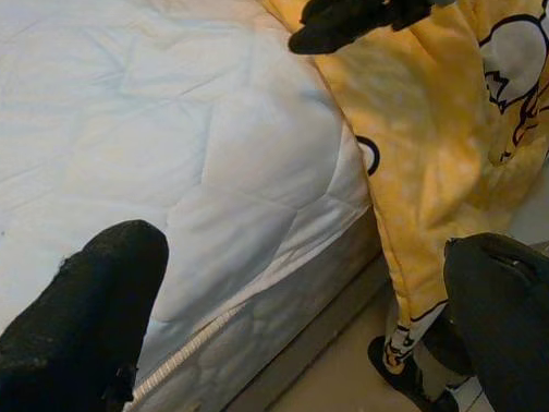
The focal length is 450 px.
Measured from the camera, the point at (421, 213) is 0.426m away.
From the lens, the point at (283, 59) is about 0.414m away.
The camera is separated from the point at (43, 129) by 0.383m.
